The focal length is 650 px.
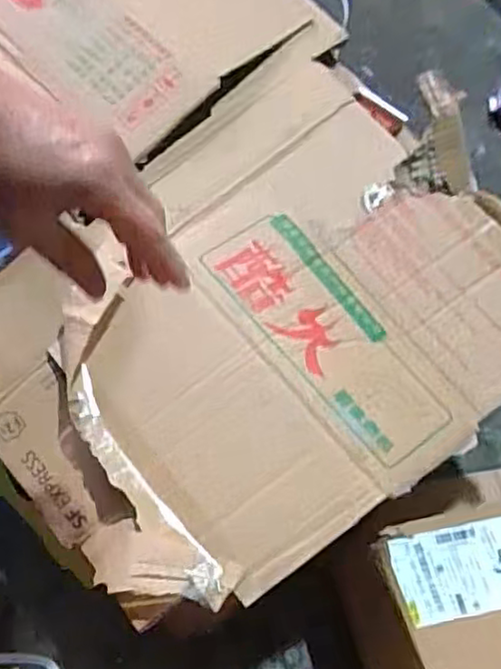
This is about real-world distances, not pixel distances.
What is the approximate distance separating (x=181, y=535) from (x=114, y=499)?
8.5 cm

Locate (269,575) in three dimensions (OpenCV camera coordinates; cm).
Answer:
(1.4, 19.1, 50.4)

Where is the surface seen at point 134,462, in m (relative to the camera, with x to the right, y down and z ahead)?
(-0.099, 0.110, 0.532)

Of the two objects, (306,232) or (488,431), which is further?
(488,431)

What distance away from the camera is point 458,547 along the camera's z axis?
610 mm

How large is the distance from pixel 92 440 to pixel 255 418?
0.140 metres

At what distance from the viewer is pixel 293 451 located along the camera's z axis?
54.3cm

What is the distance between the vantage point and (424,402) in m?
0.607

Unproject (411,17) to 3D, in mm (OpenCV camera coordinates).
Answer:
(216, -448, 1096)

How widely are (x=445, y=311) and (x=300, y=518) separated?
250 mm

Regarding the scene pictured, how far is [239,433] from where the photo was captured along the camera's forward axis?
55.0cm

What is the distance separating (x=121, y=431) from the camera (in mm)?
543

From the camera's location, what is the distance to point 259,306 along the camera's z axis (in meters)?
0.602

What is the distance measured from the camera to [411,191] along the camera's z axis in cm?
68.9

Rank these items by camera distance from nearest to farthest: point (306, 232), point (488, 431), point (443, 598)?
point (443, 598) < point (306, 232) < point (488, 431)

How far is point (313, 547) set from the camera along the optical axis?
0.511 meters

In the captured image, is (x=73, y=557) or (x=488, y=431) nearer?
(x=73, y=557)

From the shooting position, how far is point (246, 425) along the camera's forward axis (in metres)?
0.553

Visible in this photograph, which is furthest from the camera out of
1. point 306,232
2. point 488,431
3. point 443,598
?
point 488,431

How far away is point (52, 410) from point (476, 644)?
42.4 centimetres

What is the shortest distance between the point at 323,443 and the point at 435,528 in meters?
0.150

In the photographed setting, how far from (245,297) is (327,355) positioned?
3.49 inches
